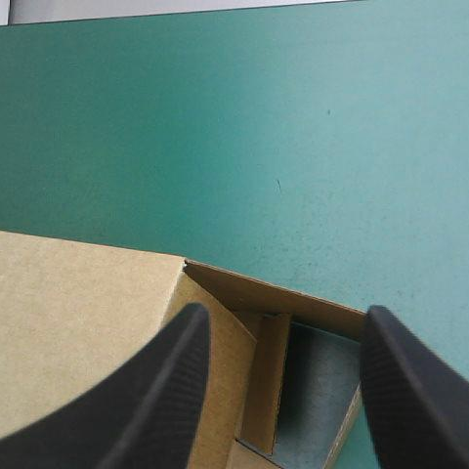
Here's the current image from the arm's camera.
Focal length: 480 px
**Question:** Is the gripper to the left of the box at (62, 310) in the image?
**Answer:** no

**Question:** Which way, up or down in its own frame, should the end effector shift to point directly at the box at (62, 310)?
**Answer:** Move the gripper down.

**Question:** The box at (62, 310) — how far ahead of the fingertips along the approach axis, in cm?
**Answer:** Close to 9.8cm.

